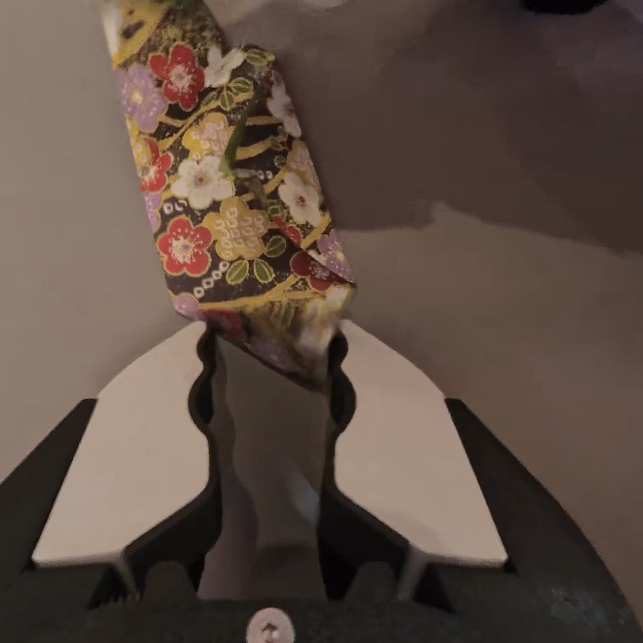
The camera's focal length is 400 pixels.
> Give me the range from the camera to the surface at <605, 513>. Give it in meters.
0.149
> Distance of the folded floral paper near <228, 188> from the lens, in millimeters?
126
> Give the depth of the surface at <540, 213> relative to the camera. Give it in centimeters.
16.5
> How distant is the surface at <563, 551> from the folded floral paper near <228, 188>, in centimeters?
11.9
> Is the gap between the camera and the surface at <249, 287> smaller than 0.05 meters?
no
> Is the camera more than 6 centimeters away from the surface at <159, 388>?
yes
